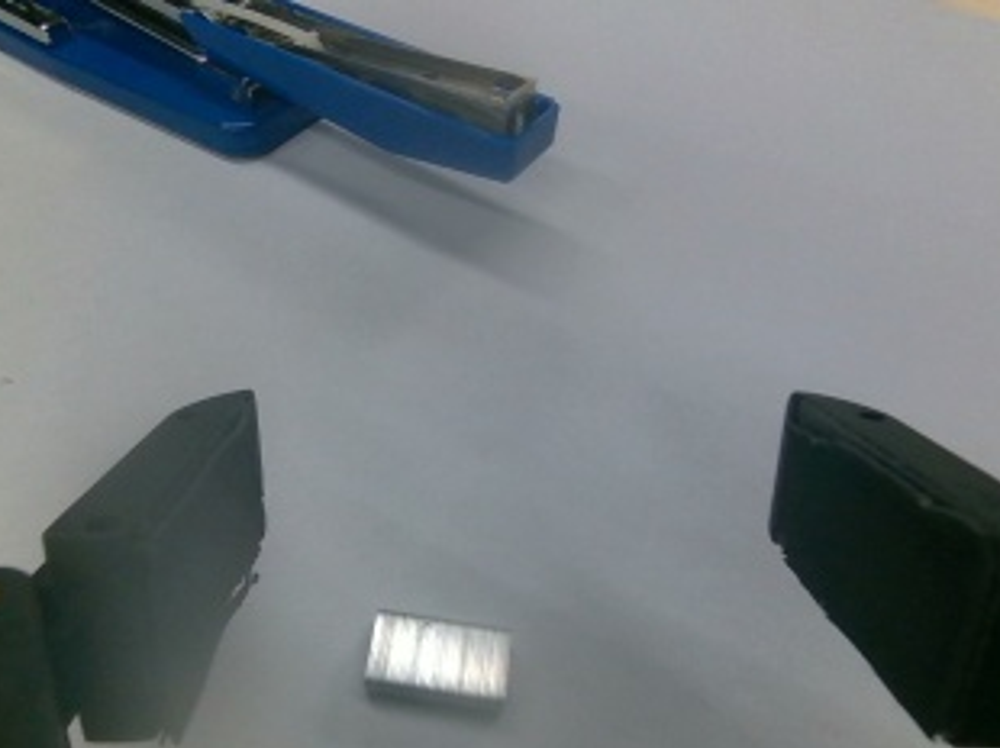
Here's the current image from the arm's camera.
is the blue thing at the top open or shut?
open
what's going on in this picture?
a small silver block of what looks like staples sits on a white surface between two dark gripper fingers, with an opened blue stapler at the top left.
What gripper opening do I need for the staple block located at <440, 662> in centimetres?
1.3 centimeters
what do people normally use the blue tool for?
fastening sheets of paper together
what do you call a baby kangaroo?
a joey
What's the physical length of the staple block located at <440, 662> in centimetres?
2.4 centimeters
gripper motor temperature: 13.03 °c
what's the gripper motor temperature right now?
the gripper motor temperature is 13.03 °c.
